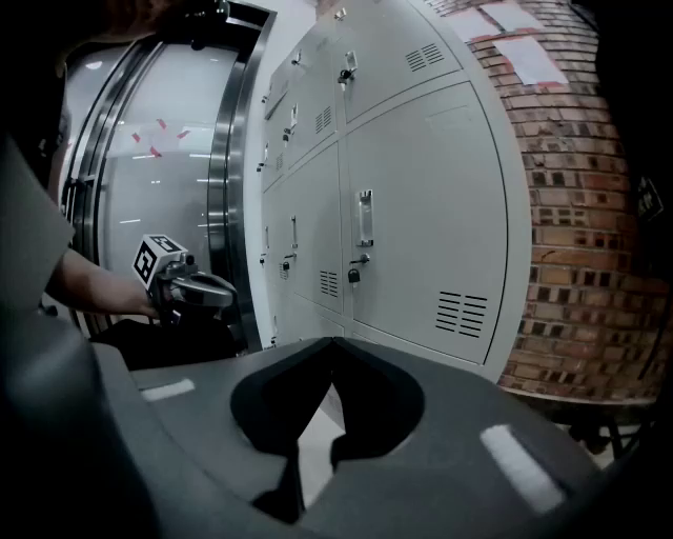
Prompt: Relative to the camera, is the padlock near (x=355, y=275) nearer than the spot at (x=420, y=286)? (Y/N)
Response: N

